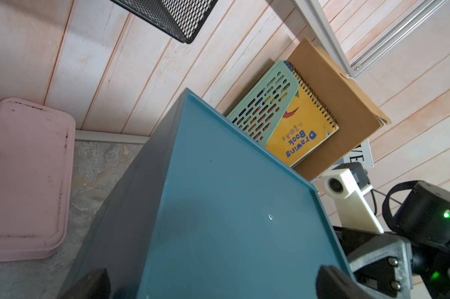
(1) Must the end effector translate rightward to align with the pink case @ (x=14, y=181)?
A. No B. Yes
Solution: A. No
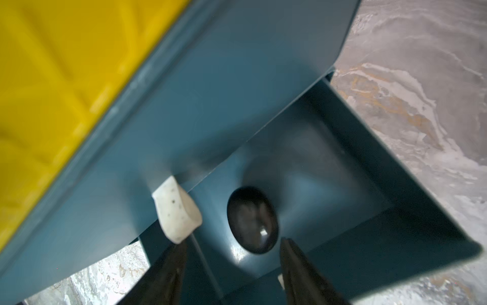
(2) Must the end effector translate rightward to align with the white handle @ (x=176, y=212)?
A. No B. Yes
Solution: A. No
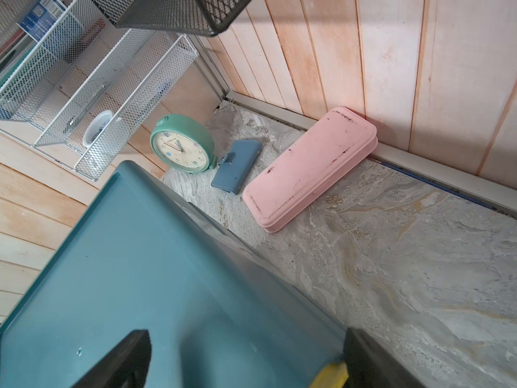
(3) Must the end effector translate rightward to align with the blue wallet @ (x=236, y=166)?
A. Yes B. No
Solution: B. No
